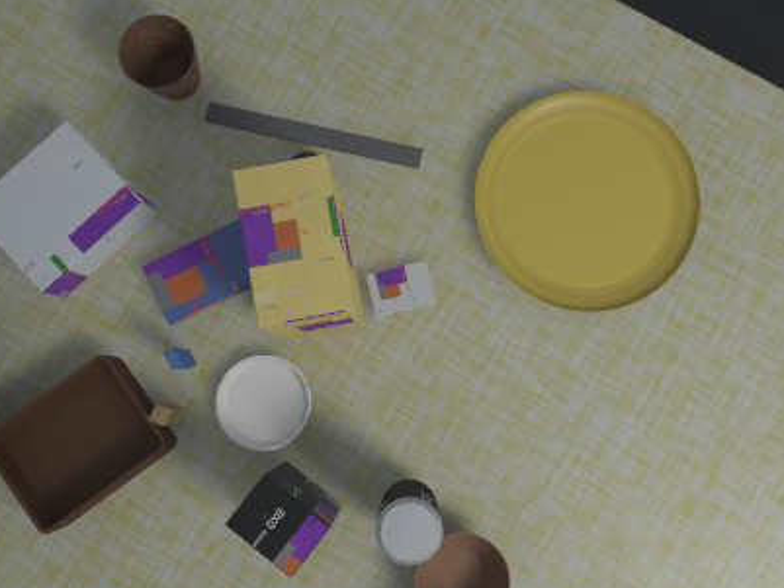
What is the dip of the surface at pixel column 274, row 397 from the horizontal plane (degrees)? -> 0°
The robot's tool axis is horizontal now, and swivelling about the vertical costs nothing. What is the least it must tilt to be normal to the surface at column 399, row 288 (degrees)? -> 90°
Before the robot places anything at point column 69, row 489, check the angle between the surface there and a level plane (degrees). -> 0°
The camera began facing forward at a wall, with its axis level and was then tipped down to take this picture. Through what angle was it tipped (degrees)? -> 84°
